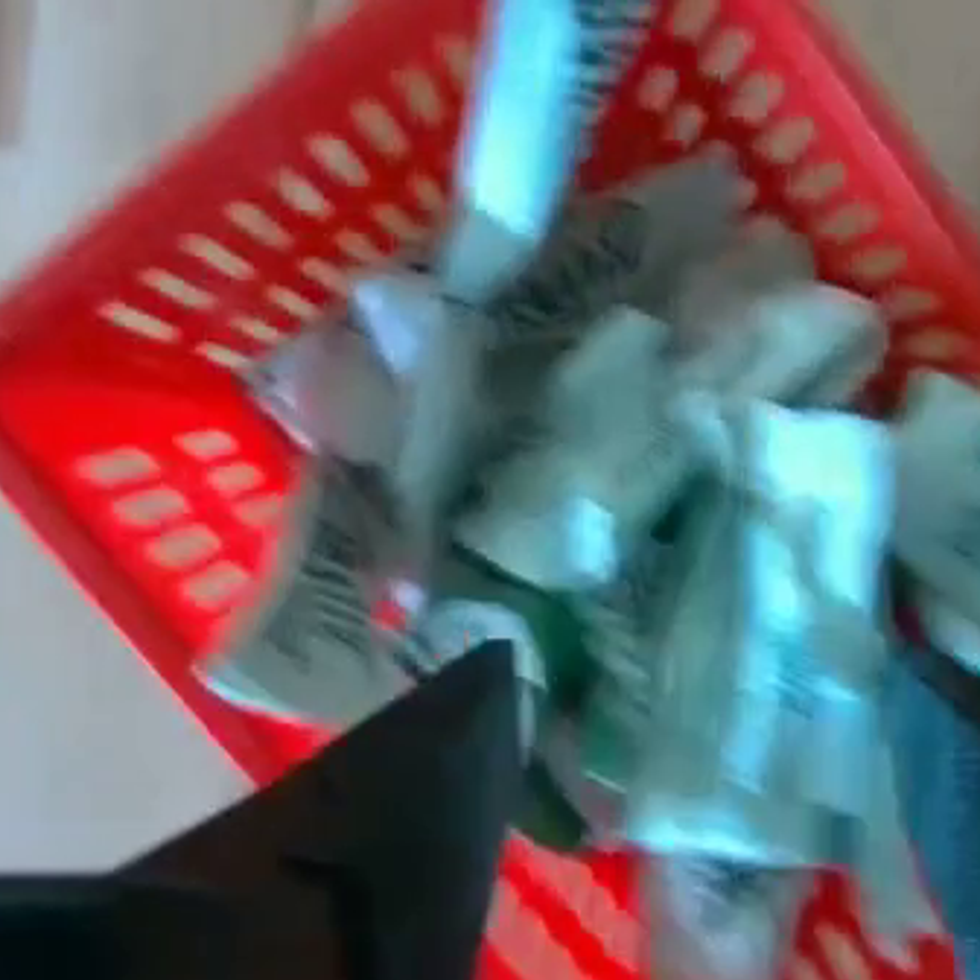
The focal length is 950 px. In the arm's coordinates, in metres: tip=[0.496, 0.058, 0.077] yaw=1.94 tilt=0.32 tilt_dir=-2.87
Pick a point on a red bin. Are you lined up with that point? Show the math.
Red bin: pixel (27, 409)
Spot straight below the gripper: (708, 677)
Offset right in the picture ≈ -0.085 m
Offset up in the picture ≈ 0.034 m
Picture right, in the arm's axes = (cos(yaw), sin(yaw)) = (cos(1.94), sin(1.94)) = (-0.361, 0.933)
Picture up, in the arm's axes = (-sin(yaw), cos(yaw)) = (-0.933, -0.361)
Move = offset right · picture right + offset up · picture up = -0.085 · (-0.361, 0.933) + 0.034 · (-0.933, -0.361) = (-0.001, -0.092) m
Goal = tip + move = (0.496, 0.058) + (-0.001, -0.092) = (0.495, -0.034) m
Length of the move = √((-0.001)² + (-0.092)²) = 0.092 m
Lined up (within 0.02 m)? 0.092 ≥ 0.02, so no
